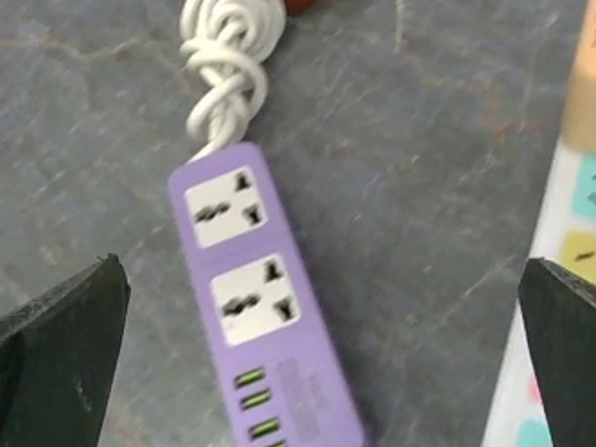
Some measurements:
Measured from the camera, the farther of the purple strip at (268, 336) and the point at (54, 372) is the purple strip at (268, 336).
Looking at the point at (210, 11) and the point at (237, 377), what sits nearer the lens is the point at (237, 377).
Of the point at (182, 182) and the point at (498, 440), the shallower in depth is the point at (498, 440).
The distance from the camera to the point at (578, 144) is 301 millimetres.
